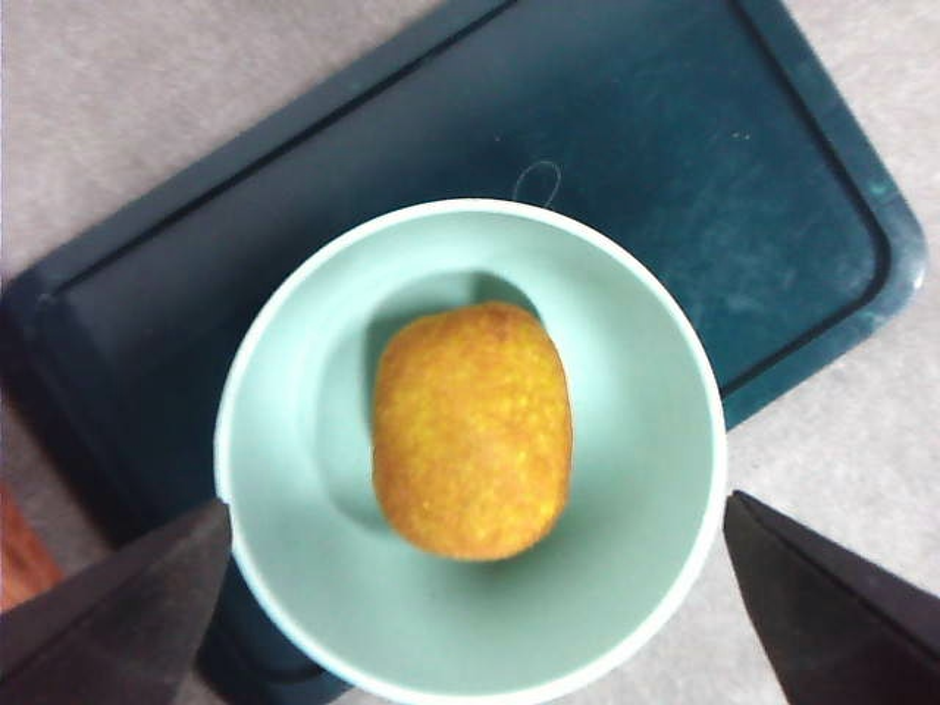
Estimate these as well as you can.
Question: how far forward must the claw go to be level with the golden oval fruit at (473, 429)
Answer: For the fingertips to be even with the golden oval fruit at (473, 429), the arm must advance 4.6 centimetres.

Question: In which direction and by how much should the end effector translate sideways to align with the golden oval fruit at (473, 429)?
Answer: Seen from the wrist camera, the golden oval fruit at (473, 429) is offset from the fingertips by 0.3 centimetres left.

